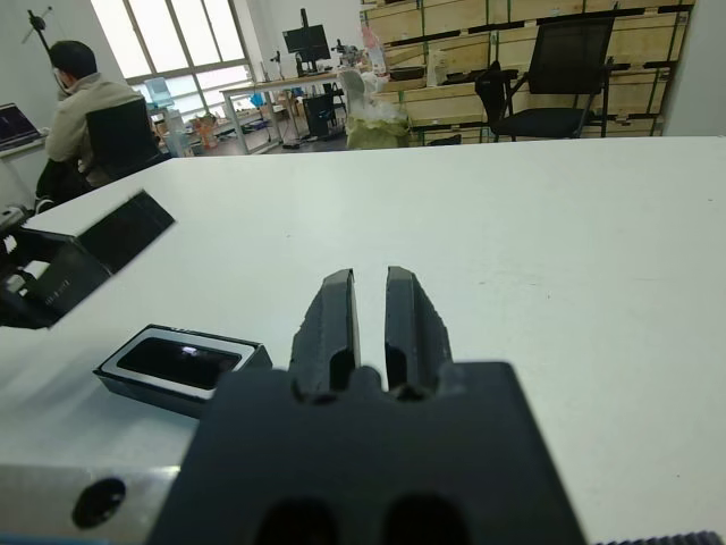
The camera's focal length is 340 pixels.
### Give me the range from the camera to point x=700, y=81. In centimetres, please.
about 181.7 cm

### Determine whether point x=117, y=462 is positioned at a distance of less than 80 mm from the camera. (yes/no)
no

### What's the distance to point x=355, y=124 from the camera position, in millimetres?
about 2457 mm

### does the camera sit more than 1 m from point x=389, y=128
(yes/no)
yes

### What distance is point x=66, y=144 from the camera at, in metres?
about 1.663 m

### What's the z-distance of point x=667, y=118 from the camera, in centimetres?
about 201.8 cm

